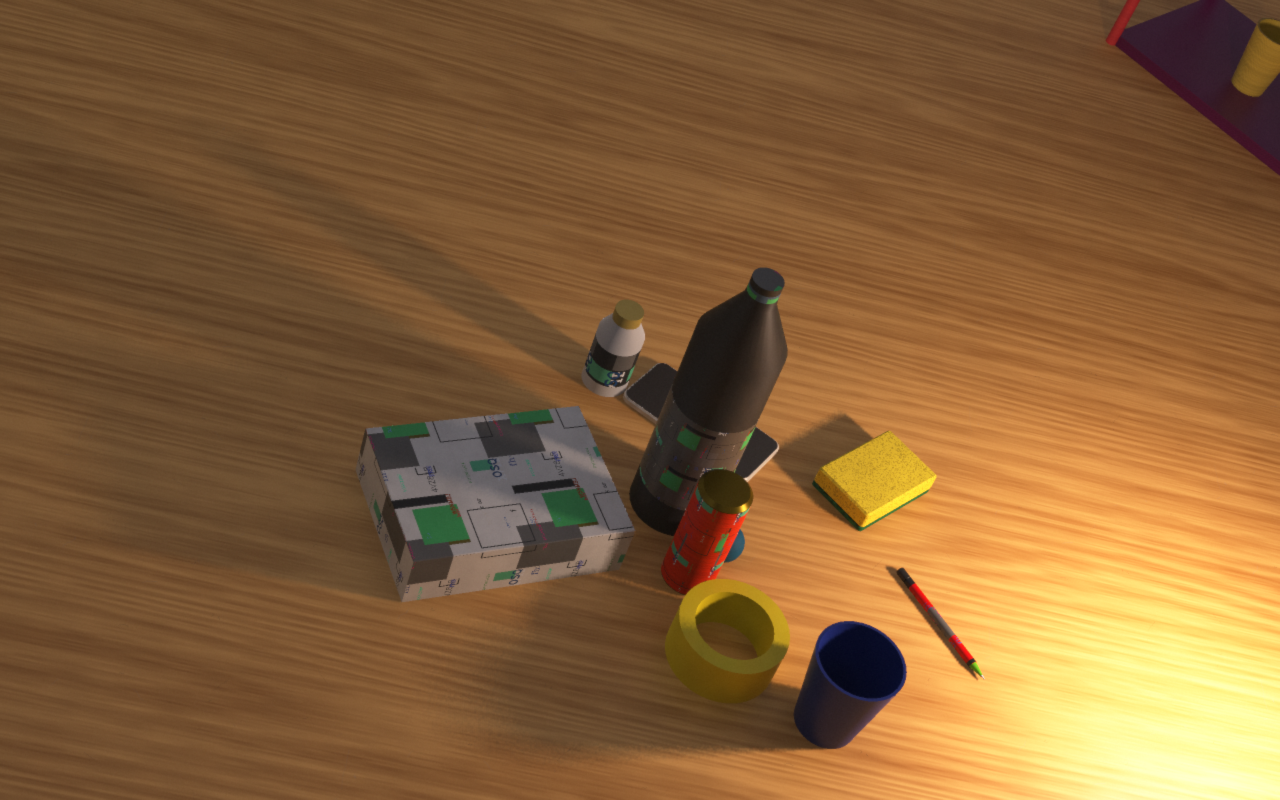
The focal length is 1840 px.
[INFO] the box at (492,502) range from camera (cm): 170
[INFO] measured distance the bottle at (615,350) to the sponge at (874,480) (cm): 30
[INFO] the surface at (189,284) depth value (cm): 187
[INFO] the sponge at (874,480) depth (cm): 190
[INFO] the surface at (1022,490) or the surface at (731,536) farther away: surface at (1022,490)
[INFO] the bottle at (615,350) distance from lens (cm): 187
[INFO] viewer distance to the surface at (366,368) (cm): 185
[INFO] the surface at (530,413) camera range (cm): 178
